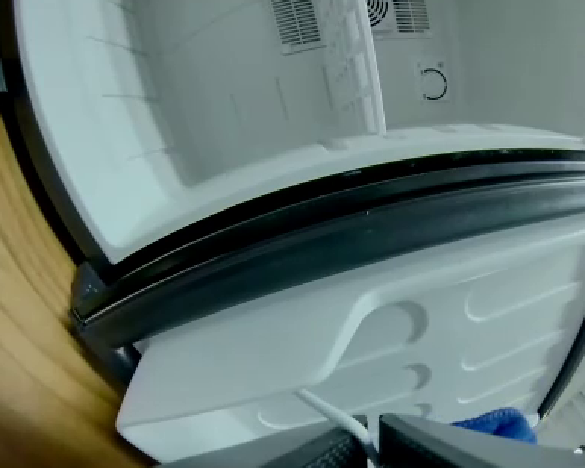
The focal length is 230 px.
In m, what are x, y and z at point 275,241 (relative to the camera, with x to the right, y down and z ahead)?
(-0.008, 0.003, 0.107)

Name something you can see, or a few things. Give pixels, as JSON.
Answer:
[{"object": "thin white strip", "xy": [329, 411]}, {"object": "fridge door", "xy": [482, 315]}]

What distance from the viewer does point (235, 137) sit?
0.33 m

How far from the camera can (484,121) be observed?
0.23m

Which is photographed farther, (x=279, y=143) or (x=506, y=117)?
(x=279, y=143)

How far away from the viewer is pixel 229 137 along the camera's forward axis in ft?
1.08

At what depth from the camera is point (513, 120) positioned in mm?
185

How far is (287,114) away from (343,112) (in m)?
0.07

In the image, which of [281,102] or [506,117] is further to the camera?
[281,102]

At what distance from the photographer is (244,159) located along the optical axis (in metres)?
0.34

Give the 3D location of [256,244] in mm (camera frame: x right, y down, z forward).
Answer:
(-16, 5, 109)

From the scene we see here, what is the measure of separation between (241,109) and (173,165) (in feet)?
0.37

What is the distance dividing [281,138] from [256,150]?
0.04 meters

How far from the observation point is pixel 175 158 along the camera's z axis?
285 millimetres

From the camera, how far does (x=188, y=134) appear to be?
0.32 meters

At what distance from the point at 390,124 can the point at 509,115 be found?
0.509ft

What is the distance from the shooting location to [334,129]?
319 millimetres
